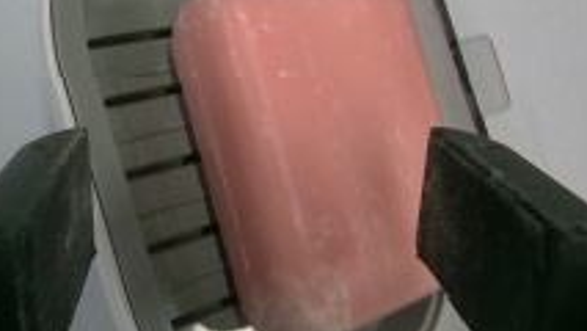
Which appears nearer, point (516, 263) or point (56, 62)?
point (516, 263)

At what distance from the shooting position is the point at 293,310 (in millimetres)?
133

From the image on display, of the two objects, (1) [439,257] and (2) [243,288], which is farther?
(2) [243,288]

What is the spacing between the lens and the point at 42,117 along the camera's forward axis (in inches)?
6.76

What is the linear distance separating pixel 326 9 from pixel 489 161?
0.062 metres

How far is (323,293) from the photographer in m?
0.134

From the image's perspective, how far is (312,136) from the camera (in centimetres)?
13.5

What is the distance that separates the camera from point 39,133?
0.171 m

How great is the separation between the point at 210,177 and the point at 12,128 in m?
0.077

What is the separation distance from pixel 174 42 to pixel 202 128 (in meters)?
0.020

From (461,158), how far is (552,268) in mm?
24

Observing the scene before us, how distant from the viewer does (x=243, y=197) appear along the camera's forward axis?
0.444ft

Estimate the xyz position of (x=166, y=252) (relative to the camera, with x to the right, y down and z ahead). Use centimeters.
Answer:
(-2.9, 1.9, 13.3)

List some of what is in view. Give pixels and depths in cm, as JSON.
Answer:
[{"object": "oval white soap dish", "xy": [70, 62], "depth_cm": 11.2}]

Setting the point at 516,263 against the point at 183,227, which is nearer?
the point at 516,263

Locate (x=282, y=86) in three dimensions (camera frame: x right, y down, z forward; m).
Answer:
(-0.003, -0.018, 0.137)

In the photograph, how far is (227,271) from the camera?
0.135 meters

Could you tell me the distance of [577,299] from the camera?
0.074 m
